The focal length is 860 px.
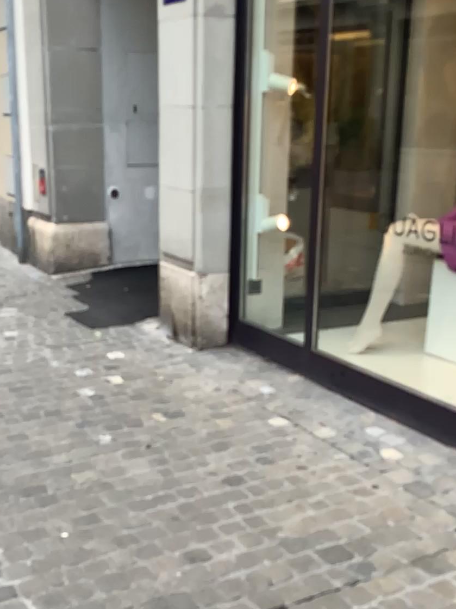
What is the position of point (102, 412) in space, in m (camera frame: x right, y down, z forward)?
(-0.57, 0.49, 3.87)

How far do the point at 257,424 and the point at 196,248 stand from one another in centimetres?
134

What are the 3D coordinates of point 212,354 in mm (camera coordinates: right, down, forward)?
(-85, 275, 4685)

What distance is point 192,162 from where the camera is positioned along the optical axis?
15.2ft

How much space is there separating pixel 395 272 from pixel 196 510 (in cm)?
202

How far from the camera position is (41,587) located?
8.08 feet

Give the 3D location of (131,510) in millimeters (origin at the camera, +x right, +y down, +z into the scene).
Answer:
(-336, 713, 2946)

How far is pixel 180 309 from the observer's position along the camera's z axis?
191 inches

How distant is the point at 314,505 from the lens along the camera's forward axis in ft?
9.77

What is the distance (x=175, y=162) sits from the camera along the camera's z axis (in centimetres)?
467

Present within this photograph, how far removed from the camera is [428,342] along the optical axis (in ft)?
14.5

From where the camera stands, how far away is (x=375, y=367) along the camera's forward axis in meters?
4.11

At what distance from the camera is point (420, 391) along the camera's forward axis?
3.71 meters

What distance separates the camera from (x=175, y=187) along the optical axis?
470cm
